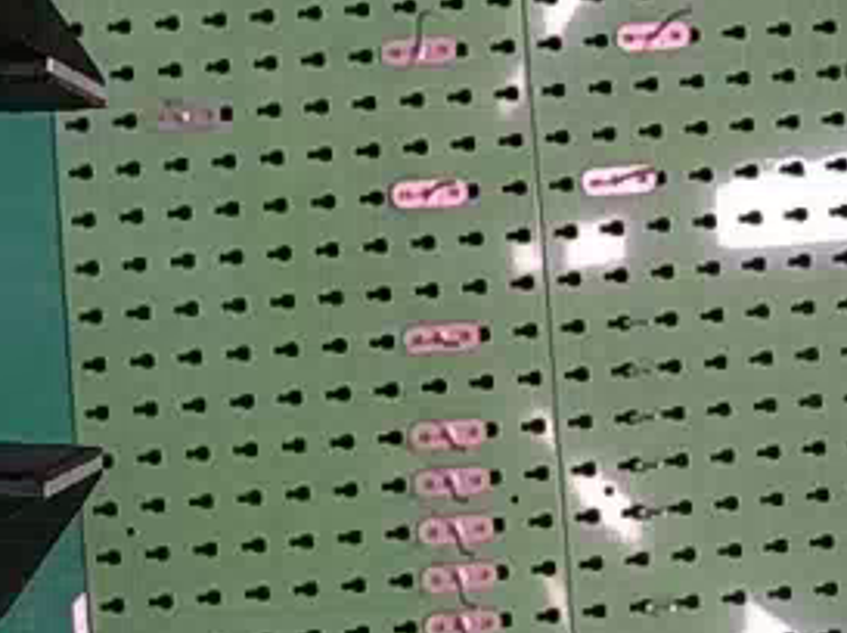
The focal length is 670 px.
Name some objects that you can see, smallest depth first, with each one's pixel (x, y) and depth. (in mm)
pink pegboard hook: [463, 435], 775 mm
pink pegboard hook: [463, 485], 775 mm
pink pegboard hook: [463, 578], 775 mm
pink pegboard hook: [463, 532], 776 mm
pink pegboard hook: [432, 339], 778 mm
pink pegboard hook: [451, 193], 787 mm
pink pegboard hook: [175, 116], 791 mm
pink pegboard hook: [631, 178], 794 mm
pink pegboard hook: [432, 51], 797 mm
pink pegboard hook: [662, 32], 804 mm

